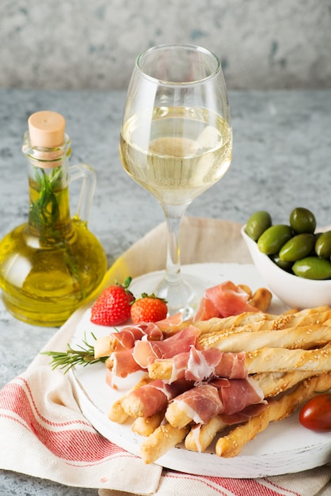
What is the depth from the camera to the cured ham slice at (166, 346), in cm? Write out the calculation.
Opposite edges: (133, 358), (198, 331)
True span across the view ≈ 5.0 cm
Span in pixels = sqrt((198 - 133)^2 + (358 - 331)^2) = 70 px
Focal length ≈ 1140 px
Distance = focal length * true span / span in pixels = 1140 * 5.0 / 70 = 81.4 cm
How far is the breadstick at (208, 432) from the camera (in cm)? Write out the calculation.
Opposite edges: (219, 416), (189, 450)
True span across the view ≈ 3.0 cm
Span in pixels = sqrt((219 - 189)^2 + (450 - 416)^2) = 45 px
Distance = focal length * true span / span in pixels = 1140 * 3.0 / 45 = 76.0 cm
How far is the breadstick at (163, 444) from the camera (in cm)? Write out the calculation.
Opposite edges: (143, 460), (188, 426)
True span across the view ≈ 3.8 cm
Span in pixels = sqrt((188 - 143)^2 + (460 - 426)^2) = 56 px
Distance = focal length * true span / span in pixels = 1140 * 3.8 / 56 = 77.4 cm
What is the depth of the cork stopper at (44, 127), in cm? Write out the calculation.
Opposite edges: (28, 127), (65, 127)
True span across the view ≈ 2.8 cm
Span in pixels = 65 - 28 = 37 px
Distance = focal length * true span / span in pixels = 1140 * 2.8 / 37 = 86.3 cm
